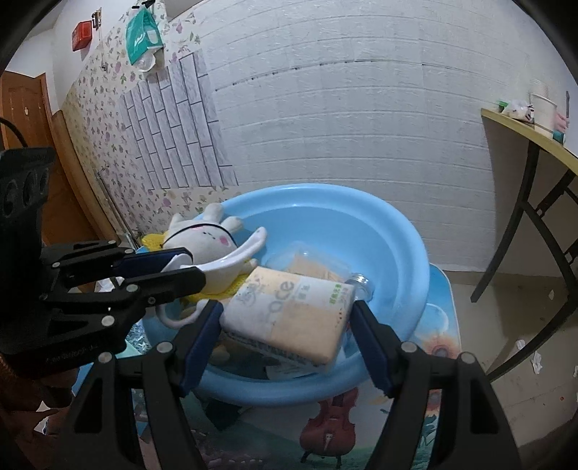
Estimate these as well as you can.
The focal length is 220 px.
- How far back from the lens is pixel 257,70? [mm] Just the number.
= 540
- What distance separates pixel 223,260 from the camera? [mm] Just the number.
= 139
- nearer the camera? pixel 200,416 or pixel 244,298
= pixel 244,298
- Compute the depth of pixel 169,257 in camera coordinates. [mm] Just the number.
= 141
- Please tell me the depth of pixel 209,376 as seen from the camera. [mm] Just the number.
= 101
